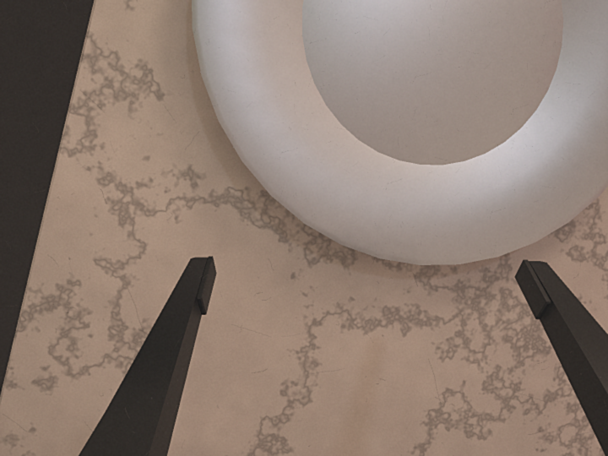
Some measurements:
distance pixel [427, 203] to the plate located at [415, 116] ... 4.8 centimetres
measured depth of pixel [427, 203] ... 21.9 centimetres
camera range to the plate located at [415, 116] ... 22.0 centimetres
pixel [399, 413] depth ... 24.2 centimetres
